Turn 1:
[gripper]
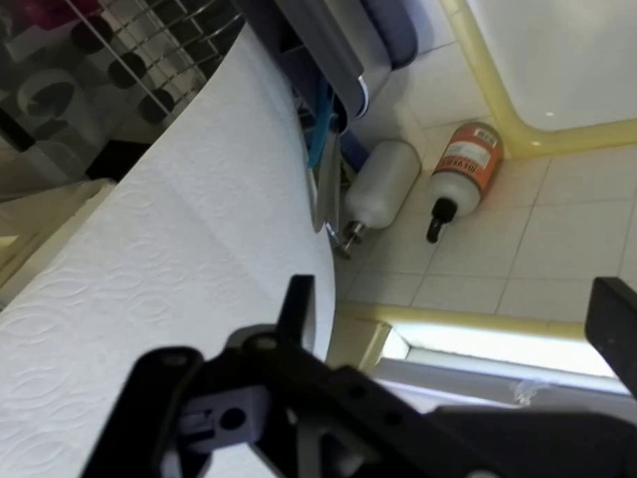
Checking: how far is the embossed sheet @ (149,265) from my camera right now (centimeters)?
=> 35.7 cm.
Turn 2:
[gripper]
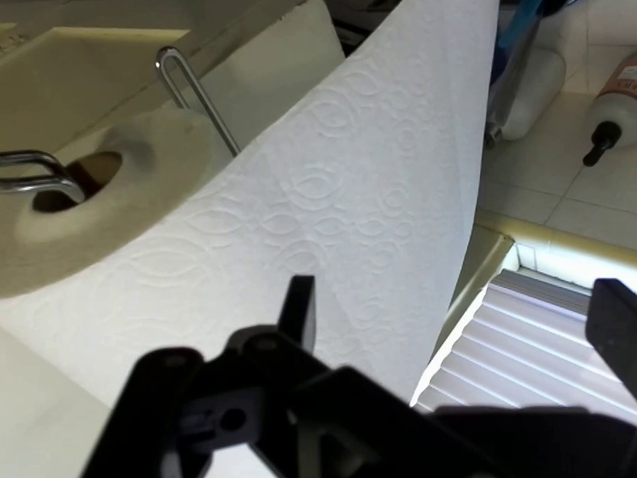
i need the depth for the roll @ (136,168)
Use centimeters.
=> 23.1 cm.
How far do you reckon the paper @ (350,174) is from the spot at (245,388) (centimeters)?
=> 17.0 cm.
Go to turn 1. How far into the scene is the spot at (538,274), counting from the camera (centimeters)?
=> 51.7 cm.
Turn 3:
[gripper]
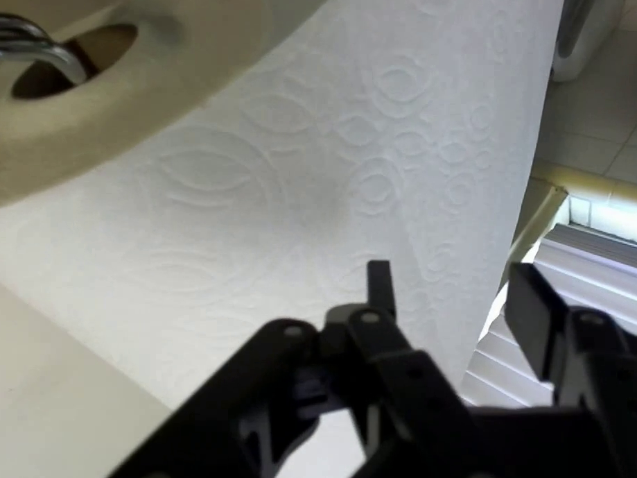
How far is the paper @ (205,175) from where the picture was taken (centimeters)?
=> 14.7 cm.
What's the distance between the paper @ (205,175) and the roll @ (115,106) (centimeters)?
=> 3.2 cm.
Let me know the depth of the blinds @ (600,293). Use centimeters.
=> 41.7 cm.
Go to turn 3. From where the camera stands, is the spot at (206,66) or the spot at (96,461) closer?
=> The spot at (206,66).
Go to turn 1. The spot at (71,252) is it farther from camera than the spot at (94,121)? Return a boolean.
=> False
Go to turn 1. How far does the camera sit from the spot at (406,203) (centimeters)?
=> 72.5 cm.
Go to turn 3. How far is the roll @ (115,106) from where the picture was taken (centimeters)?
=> 14.8 cm.
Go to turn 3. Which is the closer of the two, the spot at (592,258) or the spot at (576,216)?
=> The spot at (592,258).
